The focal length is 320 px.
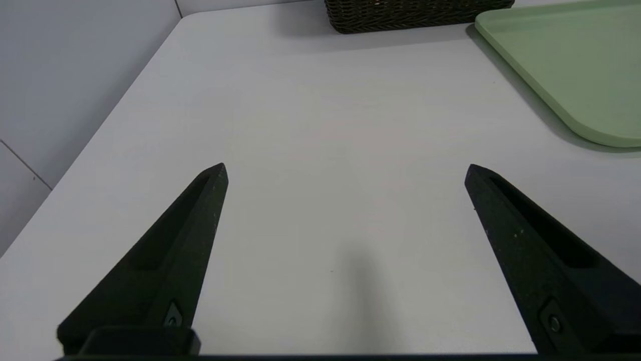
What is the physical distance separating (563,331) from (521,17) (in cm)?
46.5

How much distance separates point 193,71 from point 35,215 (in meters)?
0.229

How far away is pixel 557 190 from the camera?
218 mm

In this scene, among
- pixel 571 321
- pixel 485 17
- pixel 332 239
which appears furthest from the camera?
pixel 485 17

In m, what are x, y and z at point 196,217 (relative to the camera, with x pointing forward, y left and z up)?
(0.090, 0.034, -0.010)

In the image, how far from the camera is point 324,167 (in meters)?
0.255

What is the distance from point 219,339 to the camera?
6.67 inches

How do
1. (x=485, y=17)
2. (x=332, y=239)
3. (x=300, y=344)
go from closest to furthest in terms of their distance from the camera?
(x=300, y=344) < (x=332, y=239) < (x=485, y=17)

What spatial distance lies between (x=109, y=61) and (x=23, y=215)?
203 millimetres

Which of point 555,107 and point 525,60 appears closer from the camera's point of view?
point 555,107

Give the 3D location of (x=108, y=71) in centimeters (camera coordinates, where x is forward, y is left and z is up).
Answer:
(37.3, 24.7, 13.0)

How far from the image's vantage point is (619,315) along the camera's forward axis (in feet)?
0.204

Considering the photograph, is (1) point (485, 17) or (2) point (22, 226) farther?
(1) point (485, 17)

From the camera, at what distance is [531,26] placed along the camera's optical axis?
0.397 m

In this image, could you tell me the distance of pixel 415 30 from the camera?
0.423m

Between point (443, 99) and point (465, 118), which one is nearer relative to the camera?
point (465, 118)

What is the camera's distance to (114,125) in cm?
32.7

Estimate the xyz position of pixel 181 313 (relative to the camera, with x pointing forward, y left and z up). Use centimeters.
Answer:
(7.8, 3.4, -3.2)

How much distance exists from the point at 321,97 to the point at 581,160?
0.223 meters

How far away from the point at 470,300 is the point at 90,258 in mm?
238

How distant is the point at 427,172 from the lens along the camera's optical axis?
24.1 cm

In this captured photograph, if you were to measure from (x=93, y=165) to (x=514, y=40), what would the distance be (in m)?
0.462

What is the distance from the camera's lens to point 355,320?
0.558 feet
